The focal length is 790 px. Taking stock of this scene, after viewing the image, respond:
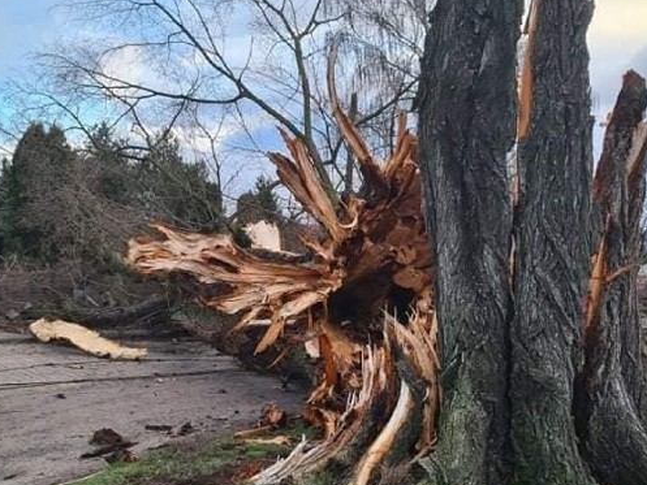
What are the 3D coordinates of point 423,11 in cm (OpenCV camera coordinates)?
(201, -466, 1623)

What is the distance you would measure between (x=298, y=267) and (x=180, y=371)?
11.2 feet

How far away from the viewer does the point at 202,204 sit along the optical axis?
46.9ft

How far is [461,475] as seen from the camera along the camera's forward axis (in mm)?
2977

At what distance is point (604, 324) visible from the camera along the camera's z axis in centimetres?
348

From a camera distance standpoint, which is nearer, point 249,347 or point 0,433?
point 0,433

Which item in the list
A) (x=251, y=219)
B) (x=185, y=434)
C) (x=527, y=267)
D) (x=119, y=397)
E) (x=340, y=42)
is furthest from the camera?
(x=340, y=42)

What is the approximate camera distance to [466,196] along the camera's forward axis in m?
3.25

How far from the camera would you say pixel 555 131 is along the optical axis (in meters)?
3.18

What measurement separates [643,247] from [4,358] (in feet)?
29.0

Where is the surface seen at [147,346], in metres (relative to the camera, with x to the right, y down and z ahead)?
(-2.83, 1.67, 12.51)

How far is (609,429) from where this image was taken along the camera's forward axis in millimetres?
3319

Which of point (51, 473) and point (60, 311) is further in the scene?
point (60, 311)

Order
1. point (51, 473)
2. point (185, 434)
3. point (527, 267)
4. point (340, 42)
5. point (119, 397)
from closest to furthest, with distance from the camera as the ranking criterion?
point (527, 267), point (51, 473), point (185, 434), point (119, 397), point (340, 42)

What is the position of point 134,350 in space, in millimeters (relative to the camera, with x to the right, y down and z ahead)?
(-2751, 1574, 11332)

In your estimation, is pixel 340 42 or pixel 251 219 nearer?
pixel 251 219

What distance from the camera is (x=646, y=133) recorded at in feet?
12.7

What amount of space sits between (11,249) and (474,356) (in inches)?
1048

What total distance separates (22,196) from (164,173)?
10.5 meters

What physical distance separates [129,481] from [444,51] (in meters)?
2.90

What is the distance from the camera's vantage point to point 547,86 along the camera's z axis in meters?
3.19

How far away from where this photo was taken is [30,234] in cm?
2494

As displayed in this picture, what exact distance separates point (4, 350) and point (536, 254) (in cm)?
992
